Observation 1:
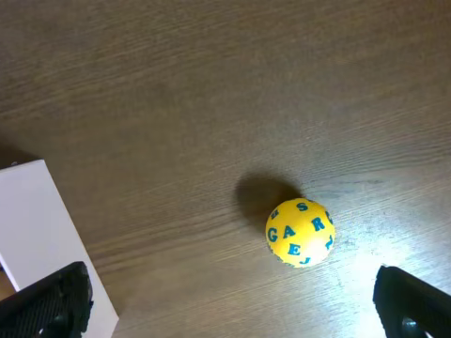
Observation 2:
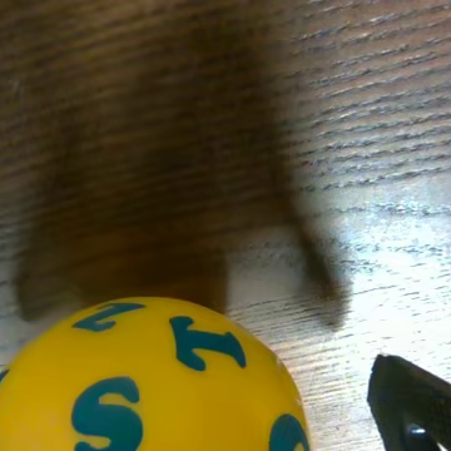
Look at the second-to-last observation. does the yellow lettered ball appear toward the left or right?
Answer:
right
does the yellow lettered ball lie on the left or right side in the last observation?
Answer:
left
